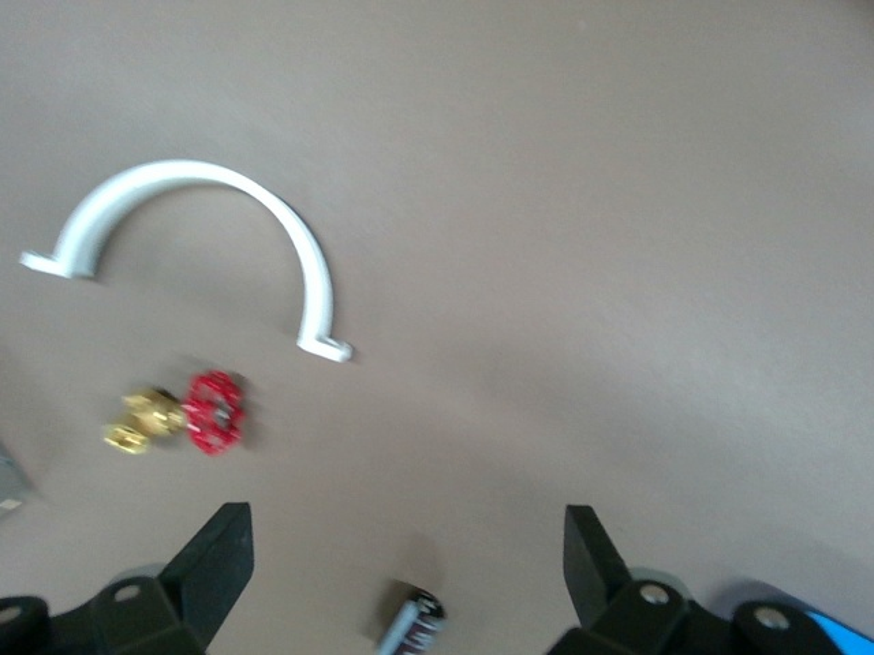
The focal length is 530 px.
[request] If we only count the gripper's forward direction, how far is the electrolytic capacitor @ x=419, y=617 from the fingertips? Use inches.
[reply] 6.7 inches.
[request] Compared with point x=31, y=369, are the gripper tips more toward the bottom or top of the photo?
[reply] Bottom.
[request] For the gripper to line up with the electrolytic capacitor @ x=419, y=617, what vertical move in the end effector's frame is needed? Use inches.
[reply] 5.5 inches down.
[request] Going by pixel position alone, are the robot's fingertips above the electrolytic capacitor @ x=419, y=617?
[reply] Yes.
